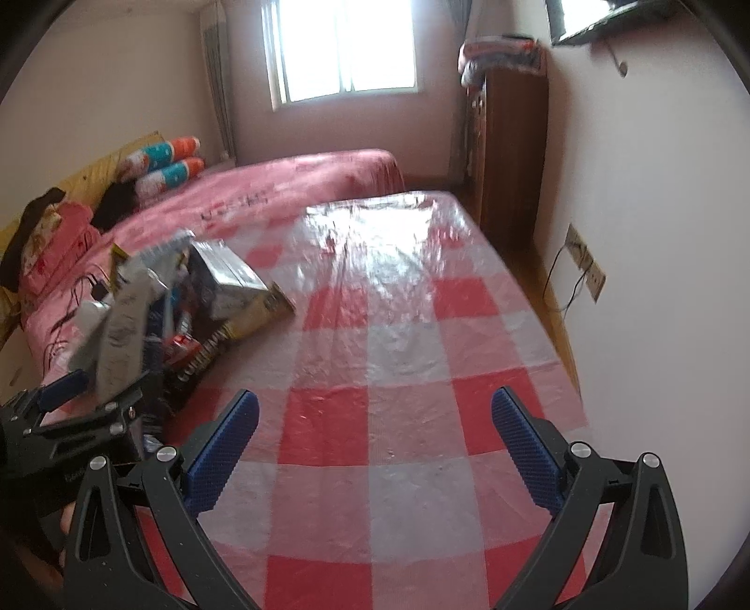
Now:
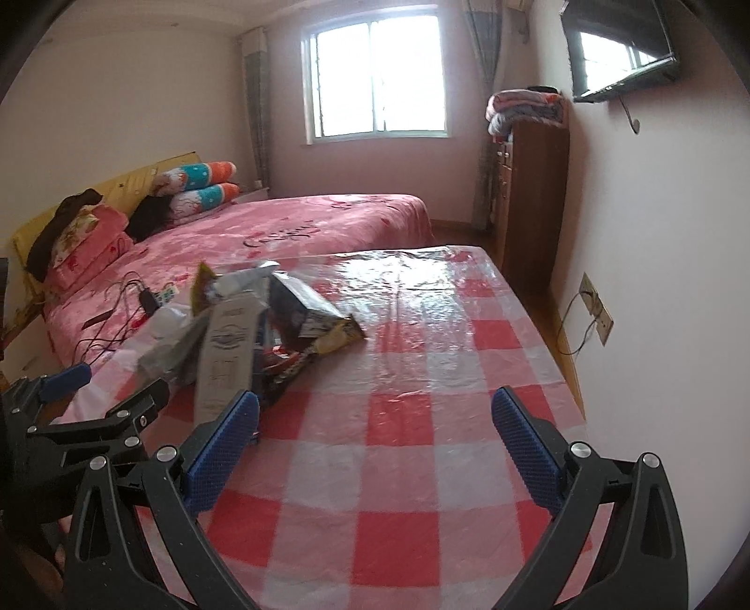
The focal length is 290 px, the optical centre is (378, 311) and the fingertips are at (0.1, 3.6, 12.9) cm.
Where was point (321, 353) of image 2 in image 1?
[236, 336]
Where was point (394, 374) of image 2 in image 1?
[323, 360]
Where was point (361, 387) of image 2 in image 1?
[280, 379]
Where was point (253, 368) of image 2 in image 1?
[144, 367]
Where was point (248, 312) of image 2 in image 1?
[139, 299]
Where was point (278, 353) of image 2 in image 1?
[179, 343]
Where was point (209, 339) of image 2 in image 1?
[107, 336]
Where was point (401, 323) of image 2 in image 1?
[341, 288]
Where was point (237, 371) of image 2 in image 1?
[127, 372]
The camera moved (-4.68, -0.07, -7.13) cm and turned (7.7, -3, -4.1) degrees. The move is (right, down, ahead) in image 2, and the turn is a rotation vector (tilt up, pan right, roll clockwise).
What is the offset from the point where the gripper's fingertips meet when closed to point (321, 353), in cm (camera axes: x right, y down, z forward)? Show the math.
Match in image 1: (236, 336)
Lens distortion: too large to triangulate
Depth ≈ 29.0 cm
Right of the camera = (x - centre x) · depth / focal length = (321 - 378) · 29.0 / 290 = -5.7 cm
Down from the camera = (y - centre y) · depth / focal length = (353 - 311) · 29.0 / 290 = 4.2 cm
From the fingertips = (right, down, depth) - fingertips = (-5.7, 4.2, 29.0) - (0.1, 3.6, 12.9) = (-5.8, 0.6, 16.1) cm
Between the fingers? no
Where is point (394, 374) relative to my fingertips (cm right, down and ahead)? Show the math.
Match in image 1: (323, 360)
Lens distortion: small
Corrected for the turn = (323, 360) rotated by (-7.7, 3, 4.1) degrees = (332, 397)
Disparity in x = 332 - 394 = -62 px
Pixels from centre = 332 - 378 = -46 px
Depth = (focal length · move right - pixels from centre · move ahead) / disparity = (290 · (-4.68) - (-46) · (-7.13)) / (-62) = (-1357.2 - 327.98) / (-62) = -1685.18 / (-62) = 27.2 cm
Right of the camera ≈ 1.6 cm
Down from the camera ≈ 6.1 cm
From the fingertips = (right, down, depth) - fingertips = (1.6, 6.1, 27.2) - (0.1, 3.6, 12.9) = (1.5, 2.5, 14.3) cm
Between the fingers? no
